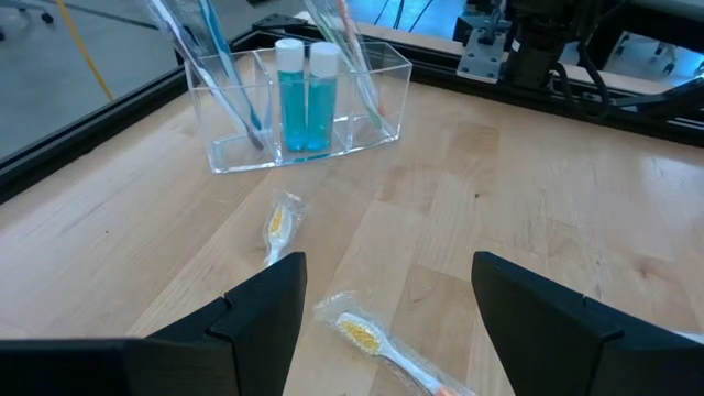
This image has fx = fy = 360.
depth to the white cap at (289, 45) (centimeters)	27.9
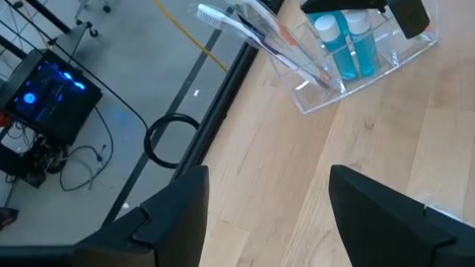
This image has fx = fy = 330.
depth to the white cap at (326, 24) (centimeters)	35.0
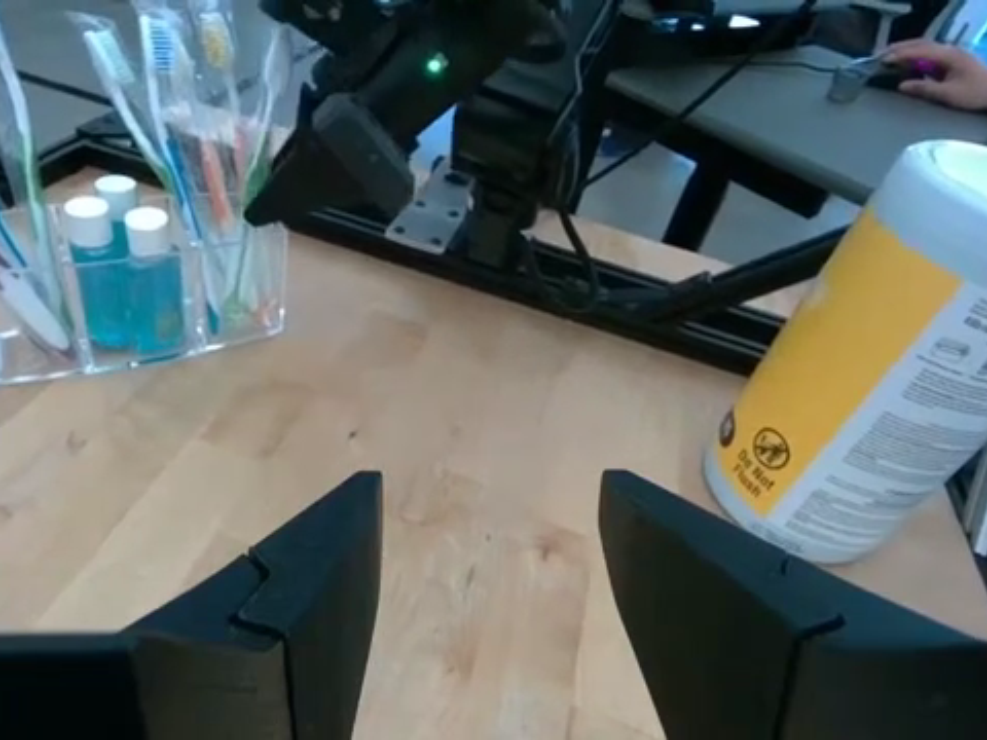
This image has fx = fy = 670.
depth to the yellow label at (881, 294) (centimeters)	29.9
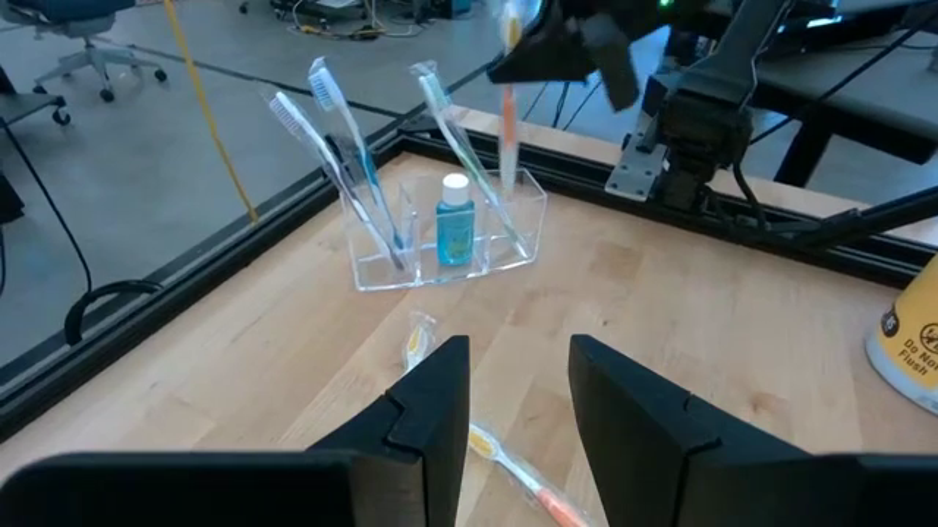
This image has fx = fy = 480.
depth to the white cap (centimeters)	41.7
